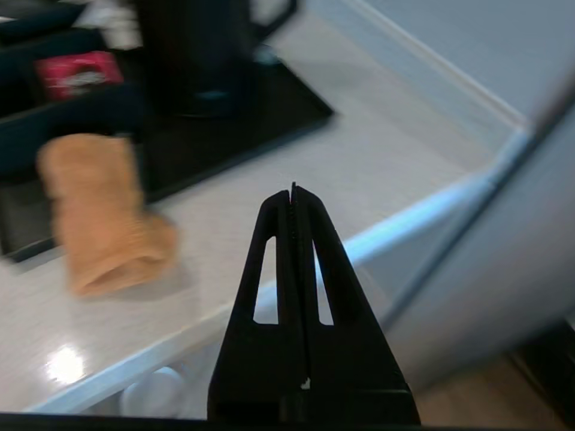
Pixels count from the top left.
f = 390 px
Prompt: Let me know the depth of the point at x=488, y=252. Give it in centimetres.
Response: 53.1 cm

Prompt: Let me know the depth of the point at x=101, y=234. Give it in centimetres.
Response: 28.2 cm

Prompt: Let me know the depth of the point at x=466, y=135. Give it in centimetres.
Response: 44.8 cm

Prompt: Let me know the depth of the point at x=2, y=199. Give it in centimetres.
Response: 33.8 cm

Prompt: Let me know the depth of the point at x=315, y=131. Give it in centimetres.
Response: 43.9 cm

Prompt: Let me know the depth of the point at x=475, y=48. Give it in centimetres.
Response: 42.5 cm

